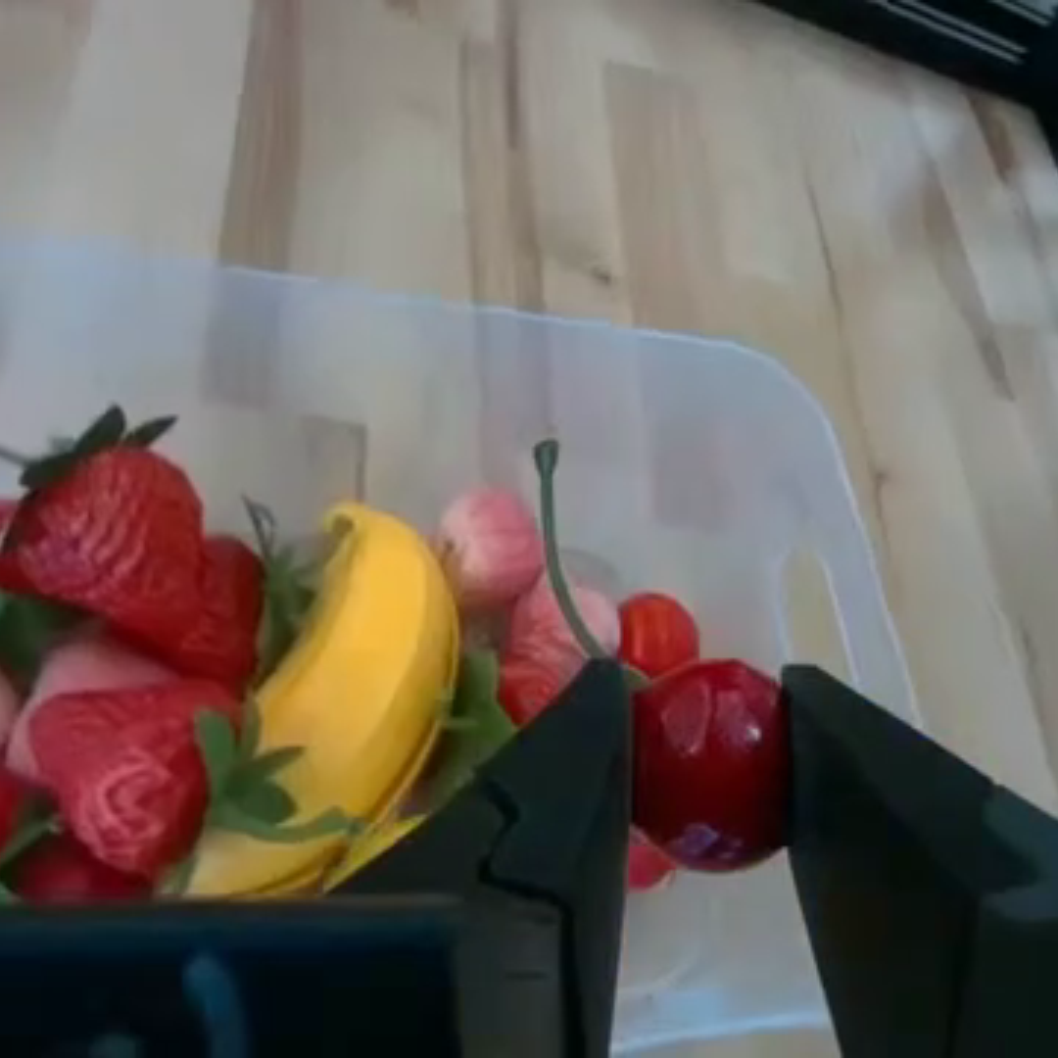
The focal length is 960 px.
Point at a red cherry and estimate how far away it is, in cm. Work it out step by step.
Location: (709, 768)
Edges: (711, 659), (711, 871)
Size in the image = 871 - 659 = 212 px
True size ~ 2.2 cm
Distance from the camera = focal length * true size / size in the image = 960 * 2.2 / 212 = 10.0 cm
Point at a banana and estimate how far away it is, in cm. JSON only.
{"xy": [362, 683], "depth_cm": 19.2}
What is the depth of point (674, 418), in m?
0.32
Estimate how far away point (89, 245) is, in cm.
25.6
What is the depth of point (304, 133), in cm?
30.7
